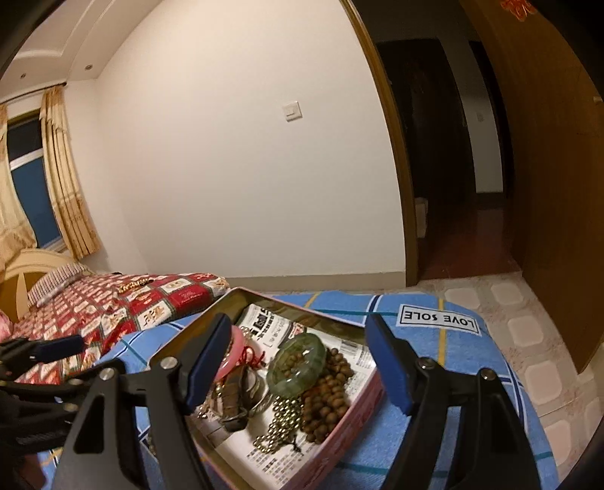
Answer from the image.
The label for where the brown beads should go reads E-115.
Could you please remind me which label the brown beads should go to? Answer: The brown beads should go to the place labelled E-115.
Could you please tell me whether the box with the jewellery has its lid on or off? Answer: The lid is off, so the contents of the box can be seen.
Is the spot at (453, 170) set back farther from the camera than the pink-sided tin box at (347, 426)? Answer: Yep.
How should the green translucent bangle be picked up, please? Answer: Gently, by its edge, without squeezing hard.
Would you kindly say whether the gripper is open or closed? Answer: It is open.
